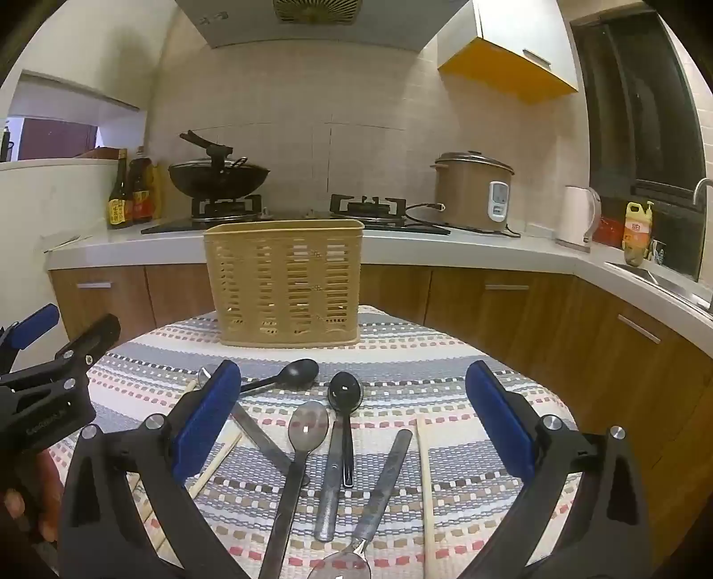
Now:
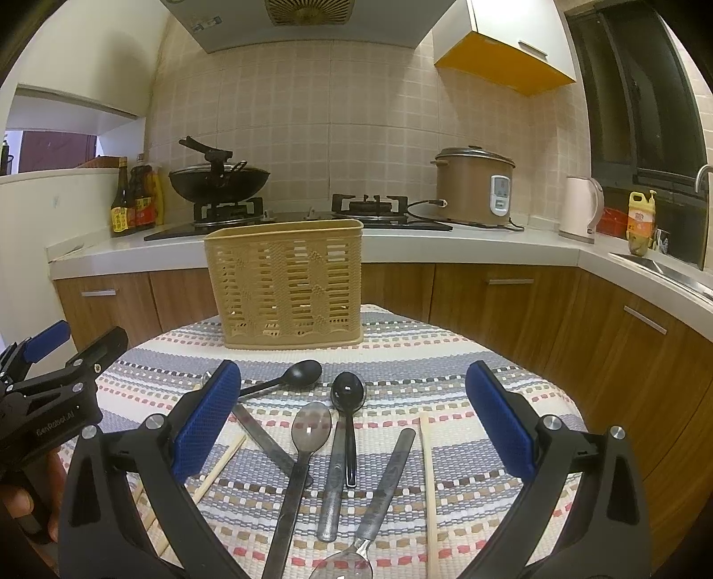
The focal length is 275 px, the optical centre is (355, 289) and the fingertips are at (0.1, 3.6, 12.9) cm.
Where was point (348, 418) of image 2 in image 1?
[345, 418]
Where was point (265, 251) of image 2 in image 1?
[265, 249]
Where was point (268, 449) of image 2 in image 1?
[264, 447]
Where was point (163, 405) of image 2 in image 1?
[157, 400]
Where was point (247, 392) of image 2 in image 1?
[243, 390]
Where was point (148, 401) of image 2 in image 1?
[142, 396]
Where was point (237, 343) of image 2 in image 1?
[233, 340]
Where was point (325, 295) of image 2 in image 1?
[324, 295]
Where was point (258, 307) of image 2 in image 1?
[256, 305]
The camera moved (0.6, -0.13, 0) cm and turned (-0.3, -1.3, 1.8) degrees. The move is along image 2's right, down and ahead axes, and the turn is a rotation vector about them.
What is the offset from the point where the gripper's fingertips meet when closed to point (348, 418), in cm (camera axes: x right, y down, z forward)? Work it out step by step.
Match in image 1: (345, 418)
Lens distortion: small
With the camera's turn undone = (345, 418) rotated by (0.3, 1.3, -1.8) degrees = (355, 416)
Disparity in x = 355 - 348 = 7 px, too small to triangulate
Depth: about 22.2 cm
Right of the camera: about -0.6 cm
Down from the camera: about 11.3 cm
Offset = (right, down, depth) - fingertips = (-0.6, 11.3, 22.2) - (0.1, 3.6, 12.9) = (-0.7, 7.7, 9.3) cm
Would closing now pinch that exact spot? no
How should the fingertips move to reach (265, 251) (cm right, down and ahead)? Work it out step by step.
Match in image 1: (265, 249)
Lens distortion: small
With the camera's turn undone = (265, 249) rotated by (0.3, 1.3, -1.8) degrees = (271, 251)
Disparity in x = 271 - 265 = 6 px, too small to triangulate
Depth: about 28.7 cm
Right of the camera: about -9.8 cm
Down from the camera: about -4.1 cm
Offset = (right, down, depth) - fingertips = (-9.8, -4.1, 28.7) - (0.1, 3.6, 12.9) = (-9.9, -7.7, 15.8) cm
Would closing now pinch that exact spot? no
